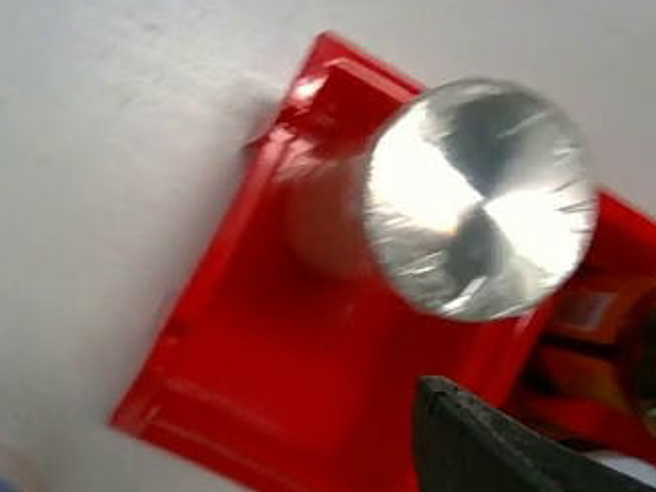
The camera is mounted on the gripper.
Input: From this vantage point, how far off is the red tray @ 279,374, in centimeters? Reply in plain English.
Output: Looking through the camera, the red tray @ 279,374 is about 37.5 cm away.
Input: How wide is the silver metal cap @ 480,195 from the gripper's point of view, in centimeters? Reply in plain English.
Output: Side to side, the width of the silver metal cap @ 480,195 is about 6.7 cm.
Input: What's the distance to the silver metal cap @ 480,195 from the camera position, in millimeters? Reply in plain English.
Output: The depth of the silver metal cap @ 480,195 is 221 mm.
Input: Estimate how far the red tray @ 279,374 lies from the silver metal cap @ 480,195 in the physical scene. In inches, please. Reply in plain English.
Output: The silver metal cap @ 480,195 and the red tray @ 279,374 are 6.8 in apart.
